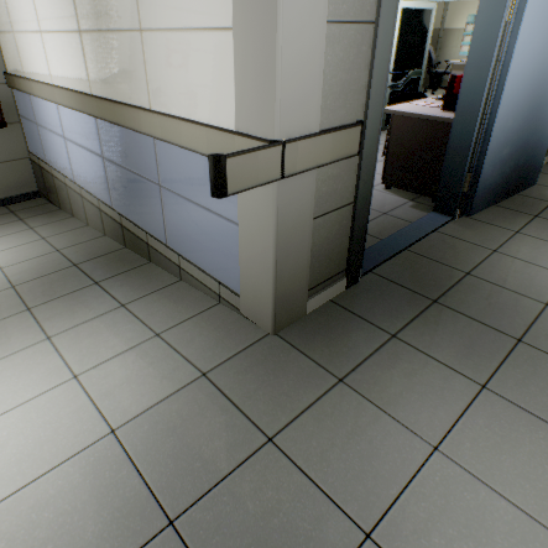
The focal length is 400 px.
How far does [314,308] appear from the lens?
102 inches

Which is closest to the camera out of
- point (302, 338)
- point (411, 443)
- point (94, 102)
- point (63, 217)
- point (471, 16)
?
point (411, 443)

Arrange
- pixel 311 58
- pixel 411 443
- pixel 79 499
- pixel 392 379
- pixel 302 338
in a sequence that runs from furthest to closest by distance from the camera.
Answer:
pixel 302 338
pixel 392 379
pixel 411 443
pixel 311 58
pixel 79 499

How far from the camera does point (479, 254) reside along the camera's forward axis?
3.25 metres

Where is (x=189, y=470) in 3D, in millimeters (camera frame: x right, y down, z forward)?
(-351, 794, 1687)

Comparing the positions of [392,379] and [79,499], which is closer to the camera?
[79,499]

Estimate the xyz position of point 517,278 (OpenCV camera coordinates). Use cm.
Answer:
(173, 2, 296)

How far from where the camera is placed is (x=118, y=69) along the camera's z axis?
103 inches

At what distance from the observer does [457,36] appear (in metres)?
10.9

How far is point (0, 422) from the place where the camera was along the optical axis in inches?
74.5

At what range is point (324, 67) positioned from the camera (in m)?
1.81

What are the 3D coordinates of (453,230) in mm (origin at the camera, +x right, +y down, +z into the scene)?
(1584, -406, 3601)

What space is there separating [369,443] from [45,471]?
136 cm

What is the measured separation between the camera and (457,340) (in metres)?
2.39

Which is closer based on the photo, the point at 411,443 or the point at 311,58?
the point at 311,58

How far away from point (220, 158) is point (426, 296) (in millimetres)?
1829

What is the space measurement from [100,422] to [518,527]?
67.8 inches

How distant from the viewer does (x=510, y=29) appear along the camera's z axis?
2.96 meters

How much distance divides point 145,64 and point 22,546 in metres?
2.46

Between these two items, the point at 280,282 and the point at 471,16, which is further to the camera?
the point at 471,16

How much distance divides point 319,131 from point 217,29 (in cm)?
70

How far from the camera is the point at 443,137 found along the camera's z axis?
378cm

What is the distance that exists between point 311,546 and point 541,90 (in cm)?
410
